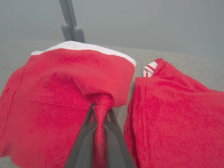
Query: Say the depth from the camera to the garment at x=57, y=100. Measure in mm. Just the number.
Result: 118
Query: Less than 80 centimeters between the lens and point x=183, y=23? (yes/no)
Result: Yes.
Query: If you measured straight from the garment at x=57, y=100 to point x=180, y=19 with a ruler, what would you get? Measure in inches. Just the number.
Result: 20.0
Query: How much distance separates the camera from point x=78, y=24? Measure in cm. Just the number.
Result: 54.2
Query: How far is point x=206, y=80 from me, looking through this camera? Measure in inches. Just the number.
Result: 9.4
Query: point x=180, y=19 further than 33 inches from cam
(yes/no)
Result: No.
